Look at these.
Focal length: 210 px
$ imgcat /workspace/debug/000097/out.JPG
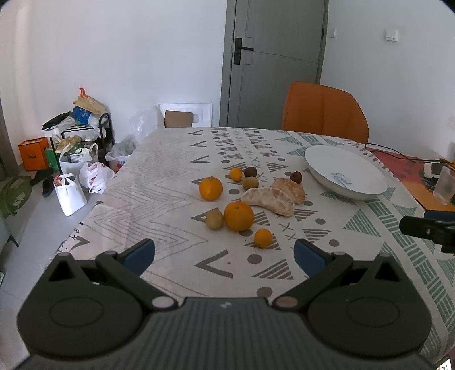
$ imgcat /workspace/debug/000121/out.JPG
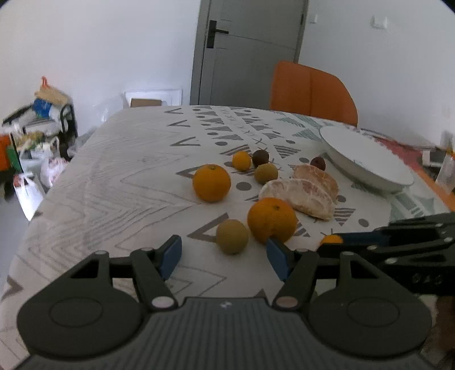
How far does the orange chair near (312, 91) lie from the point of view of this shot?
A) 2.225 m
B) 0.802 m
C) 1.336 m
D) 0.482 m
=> B) 0.802 m
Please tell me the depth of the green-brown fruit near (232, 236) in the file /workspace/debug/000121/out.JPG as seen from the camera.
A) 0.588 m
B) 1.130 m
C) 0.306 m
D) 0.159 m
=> D) 0.159 m
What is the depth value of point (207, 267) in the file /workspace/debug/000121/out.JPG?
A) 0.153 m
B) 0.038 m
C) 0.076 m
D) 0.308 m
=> A) 0.153 m
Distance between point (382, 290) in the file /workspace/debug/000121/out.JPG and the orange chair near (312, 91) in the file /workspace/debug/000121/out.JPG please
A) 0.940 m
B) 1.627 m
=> A) 0.940 m
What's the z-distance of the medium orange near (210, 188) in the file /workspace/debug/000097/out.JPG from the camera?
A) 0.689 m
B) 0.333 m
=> B) 0.333 m
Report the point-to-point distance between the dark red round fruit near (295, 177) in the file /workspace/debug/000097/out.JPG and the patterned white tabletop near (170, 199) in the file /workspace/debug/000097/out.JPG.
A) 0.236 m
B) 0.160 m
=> A) 0.236 m
